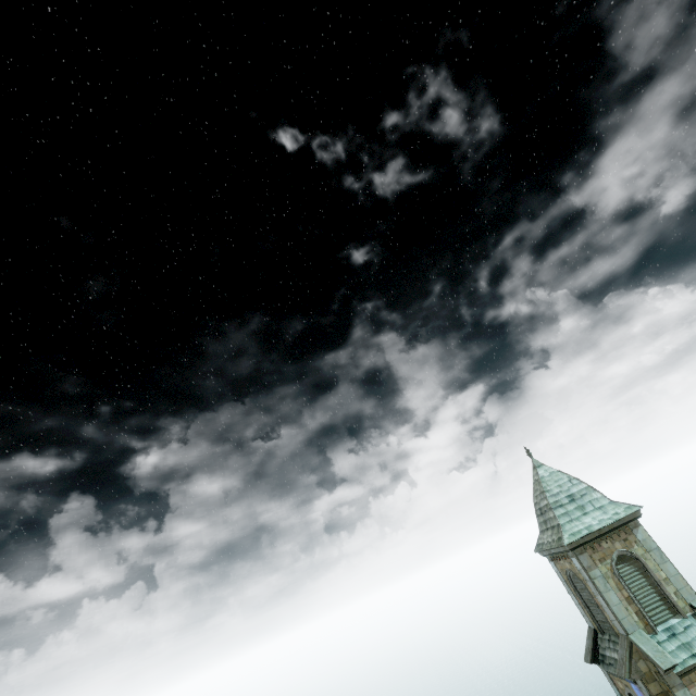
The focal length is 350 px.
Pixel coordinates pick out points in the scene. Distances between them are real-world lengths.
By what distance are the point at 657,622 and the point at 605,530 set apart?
4778 mm

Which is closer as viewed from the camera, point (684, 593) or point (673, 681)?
point (673, 681)

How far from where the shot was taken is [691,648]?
723 inches

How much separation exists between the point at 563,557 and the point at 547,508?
2.99 metres

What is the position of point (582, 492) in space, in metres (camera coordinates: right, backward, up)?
(16.39, -24.34, -10.08)

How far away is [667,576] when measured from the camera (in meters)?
20.7

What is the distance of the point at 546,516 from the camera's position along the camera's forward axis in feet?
82.3

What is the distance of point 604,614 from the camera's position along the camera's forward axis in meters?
21.1

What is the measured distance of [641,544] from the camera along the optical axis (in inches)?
855

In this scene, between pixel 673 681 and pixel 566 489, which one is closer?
pixel 673 681

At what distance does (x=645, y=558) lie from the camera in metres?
21.3

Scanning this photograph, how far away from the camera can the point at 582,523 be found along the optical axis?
22.7 meters

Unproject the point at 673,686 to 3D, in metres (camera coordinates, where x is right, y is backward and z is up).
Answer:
(16.51, -17.64, -17.17)

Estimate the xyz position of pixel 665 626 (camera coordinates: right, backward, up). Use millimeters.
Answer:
(17749, -19484, -15618)

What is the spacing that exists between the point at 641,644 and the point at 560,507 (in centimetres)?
730

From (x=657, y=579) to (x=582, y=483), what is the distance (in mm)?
6036

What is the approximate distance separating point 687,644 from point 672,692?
2.56 metres

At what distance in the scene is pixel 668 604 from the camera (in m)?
20.1

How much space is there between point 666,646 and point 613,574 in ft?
11.4

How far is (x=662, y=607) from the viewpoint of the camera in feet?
65.7
